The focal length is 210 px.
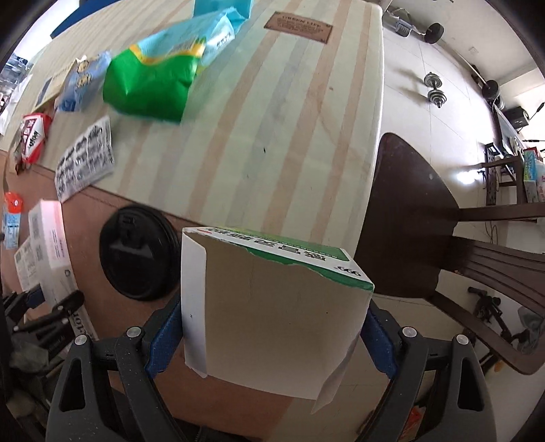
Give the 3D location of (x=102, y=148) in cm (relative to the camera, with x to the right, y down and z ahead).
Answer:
(-17.8, -8.5, 14.9)

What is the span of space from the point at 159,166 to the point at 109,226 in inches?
2.89

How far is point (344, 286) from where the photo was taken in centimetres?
7.3

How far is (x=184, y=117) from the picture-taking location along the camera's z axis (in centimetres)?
16.2

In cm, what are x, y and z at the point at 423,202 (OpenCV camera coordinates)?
(45.1, -8.3, 49.7)

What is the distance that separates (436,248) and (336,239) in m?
0.577

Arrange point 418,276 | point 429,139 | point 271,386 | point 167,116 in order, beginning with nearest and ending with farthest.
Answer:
point 271,386 < point 167,116 < point 418,276 < point 429,139

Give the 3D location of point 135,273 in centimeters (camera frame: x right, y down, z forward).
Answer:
(-12.0, 3.7, 15.0)

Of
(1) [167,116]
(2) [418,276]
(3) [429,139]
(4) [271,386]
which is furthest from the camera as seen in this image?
(3) [429,139]

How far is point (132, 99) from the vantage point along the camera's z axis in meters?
0.116

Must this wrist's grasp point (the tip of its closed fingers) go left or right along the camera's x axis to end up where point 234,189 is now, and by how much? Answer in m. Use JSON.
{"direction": "left", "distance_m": 0.034}

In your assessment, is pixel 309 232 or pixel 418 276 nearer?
pixel 309 232

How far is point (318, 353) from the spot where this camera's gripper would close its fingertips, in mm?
59

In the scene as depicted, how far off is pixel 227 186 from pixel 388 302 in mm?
1053

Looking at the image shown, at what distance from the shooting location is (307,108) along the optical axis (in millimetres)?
168

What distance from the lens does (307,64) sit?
16.4 centimetres

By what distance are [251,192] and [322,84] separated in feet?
0.437

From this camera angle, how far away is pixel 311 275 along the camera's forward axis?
7.5 cm

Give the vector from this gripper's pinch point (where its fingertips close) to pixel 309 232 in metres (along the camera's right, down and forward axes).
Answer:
(0.030, -0.035, 0.047)

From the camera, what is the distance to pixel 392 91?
2.745 feet

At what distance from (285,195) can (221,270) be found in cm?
10.9

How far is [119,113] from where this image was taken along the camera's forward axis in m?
0.155

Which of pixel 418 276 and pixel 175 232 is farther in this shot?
pixel 418 276

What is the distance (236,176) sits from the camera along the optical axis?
0.169 metres

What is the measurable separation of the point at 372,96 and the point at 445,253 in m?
0.618

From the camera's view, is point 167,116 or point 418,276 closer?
point 167,116

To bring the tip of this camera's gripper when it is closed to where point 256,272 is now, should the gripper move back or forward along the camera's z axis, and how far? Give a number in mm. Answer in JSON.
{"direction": "back", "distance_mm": 52}
